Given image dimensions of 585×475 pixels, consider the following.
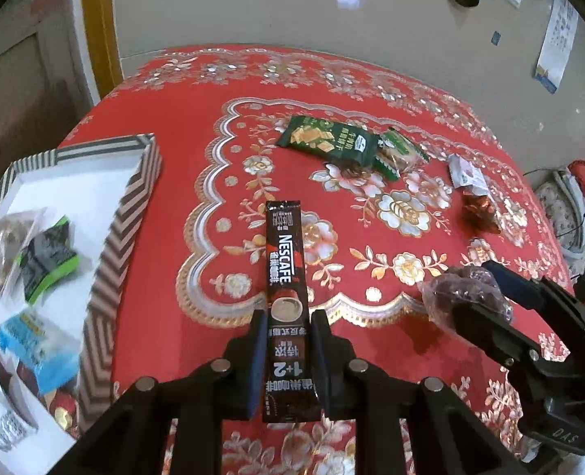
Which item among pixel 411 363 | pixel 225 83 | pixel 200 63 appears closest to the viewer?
pixel 411 363

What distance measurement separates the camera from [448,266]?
0.194 metres

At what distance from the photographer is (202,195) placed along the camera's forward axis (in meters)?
0.192

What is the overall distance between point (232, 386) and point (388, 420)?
0.049 m

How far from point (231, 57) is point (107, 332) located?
0.502 m

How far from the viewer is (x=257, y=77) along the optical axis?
337 mm

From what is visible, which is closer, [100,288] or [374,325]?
[100,288]

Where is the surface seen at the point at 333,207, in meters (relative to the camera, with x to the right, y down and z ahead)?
(0.034, -0.025, 0.205)

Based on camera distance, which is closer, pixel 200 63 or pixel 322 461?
pixel 322 461

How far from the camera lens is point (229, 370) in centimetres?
7.3

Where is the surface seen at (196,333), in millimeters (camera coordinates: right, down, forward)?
(-58, 57, 135)

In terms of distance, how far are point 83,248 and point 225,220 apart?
12.1 cm

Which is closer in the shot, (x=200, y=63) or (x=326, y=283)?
(x=326, y=283)

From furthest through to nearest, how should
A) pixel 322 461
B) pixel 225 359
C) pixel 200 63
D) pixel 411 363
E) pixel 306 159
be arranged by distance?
pixel 200 63 > pixel 306 159 > pixel 411 363 > pixel 322 461 > pixel 225 359

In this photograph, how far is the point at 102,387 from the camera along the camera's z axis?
3.62 inches

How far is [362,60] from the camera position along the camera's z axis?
1.685ft

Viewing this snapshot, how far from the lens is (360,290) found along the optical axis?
169 millimetres

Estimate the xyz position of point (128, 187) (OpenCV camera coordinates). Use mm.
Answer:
(-109, -35, 140)

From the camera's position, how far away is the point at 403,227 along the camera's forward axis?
0.683ft

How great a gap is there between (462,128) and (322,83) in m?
0.304

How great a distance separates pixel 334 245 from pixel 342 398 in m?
0.130

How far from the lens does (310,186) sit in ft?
0.702
